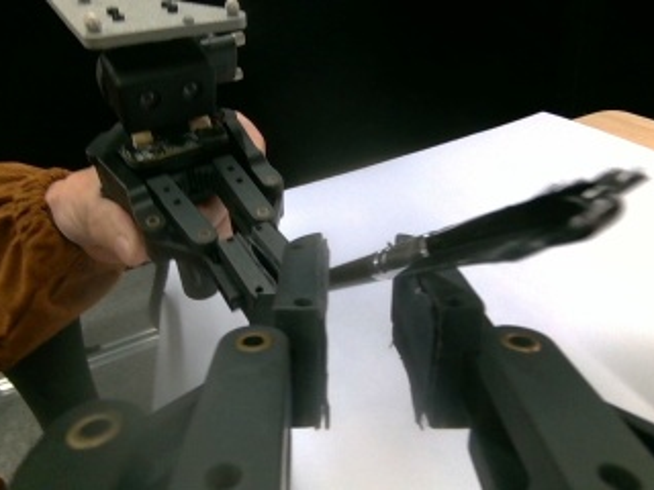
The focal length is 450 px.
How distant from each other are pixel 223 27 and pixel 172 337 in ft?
0.818

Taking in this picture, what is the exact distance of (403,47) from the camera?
0.752 meters

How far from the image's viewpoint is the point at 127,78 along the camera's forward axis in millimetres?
182

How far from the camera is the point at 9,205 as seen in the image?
0.268m

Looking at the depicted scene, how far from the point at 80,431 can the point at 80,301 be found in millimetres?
287

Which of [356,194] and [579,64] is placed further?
[579,64]

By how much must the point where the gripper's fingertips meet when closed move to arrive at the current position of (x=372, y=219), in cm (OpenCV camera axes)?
(3.9, -3.2, 33.1)

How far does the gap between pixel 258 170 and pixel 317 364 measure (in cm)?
13.8

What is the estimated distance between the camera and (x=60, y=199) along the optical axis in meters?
0.254

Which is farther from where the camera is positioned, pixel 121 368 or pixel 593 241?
pixel 121 368

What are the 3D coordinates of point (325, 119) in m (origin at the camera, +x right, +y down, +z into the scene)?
(-0.002, -0.216, 0.761)

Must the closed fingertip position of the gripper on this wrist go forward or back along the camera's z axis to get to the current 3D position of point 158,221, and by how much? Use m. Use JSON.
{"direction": "forward", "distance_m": 0.064}

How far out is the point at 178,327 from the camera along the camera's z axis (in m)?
0.363

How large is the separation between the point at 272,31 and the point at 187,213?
0.584 m

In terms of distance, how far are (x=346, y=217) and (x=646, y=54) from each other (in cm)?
94.1

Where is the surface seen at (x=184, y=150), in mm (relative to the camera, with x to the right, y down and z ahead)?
(-65, -43, 201)

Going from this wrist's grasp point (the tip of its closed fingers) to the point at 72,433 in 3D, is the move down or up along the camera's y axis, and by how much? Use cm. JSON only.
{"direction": "down", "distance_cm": 1.7}

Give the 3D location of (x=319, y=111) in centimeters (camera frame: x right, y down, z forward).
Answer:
(-1.2, -22.7, 75.1)

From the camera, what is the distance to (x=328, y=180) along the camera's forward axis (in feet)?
1.761

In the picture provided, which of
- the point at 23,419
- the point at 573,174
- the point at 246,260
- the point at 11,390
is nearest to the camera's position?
the point at 246,260

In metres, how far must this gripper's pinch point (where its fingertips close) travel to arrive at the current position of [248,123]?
0.148

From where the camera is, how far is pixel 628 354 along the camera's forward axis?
26.2 centimetres

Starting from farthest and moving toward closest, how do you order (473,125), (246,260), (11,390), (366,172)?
(11,390) > (473,125) > (366,172) > (246,260)

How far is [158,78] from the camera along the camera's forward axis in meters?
0.189

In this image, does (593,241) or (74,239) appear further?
(593,241)

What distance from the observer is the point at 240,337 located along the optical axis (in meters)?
0.072
